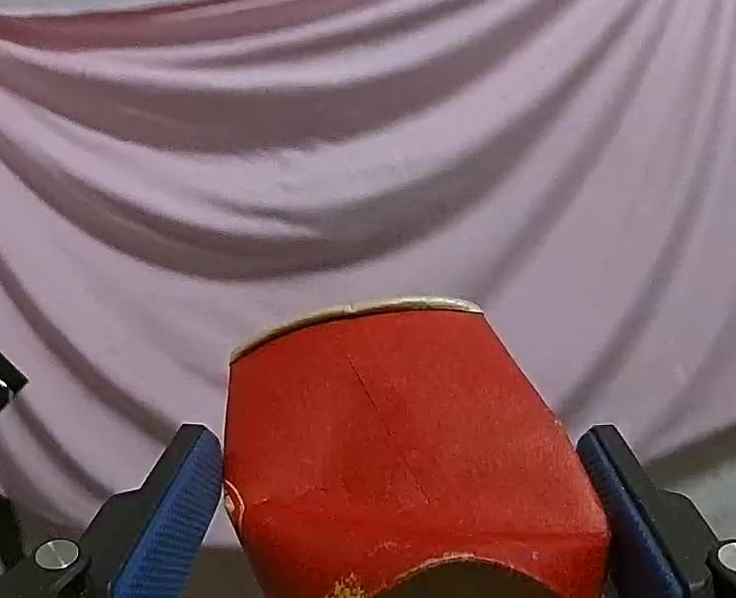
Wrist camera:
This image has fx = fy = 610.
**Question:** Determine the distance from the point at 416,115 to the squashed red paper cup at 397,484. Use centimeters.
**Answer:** 91

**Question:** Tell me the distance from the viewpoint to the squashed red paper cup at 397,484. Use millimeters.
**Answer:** 97

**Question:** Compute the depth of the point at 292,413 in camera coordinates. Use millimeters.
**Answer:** 116

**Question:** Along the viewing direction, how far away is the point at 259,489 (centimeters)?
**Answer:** 10

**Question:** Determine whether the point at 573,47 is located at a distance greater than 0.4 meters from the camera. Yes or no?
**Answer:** Yes

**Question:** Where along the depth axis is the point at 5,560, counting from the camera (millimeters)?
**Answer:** 1135

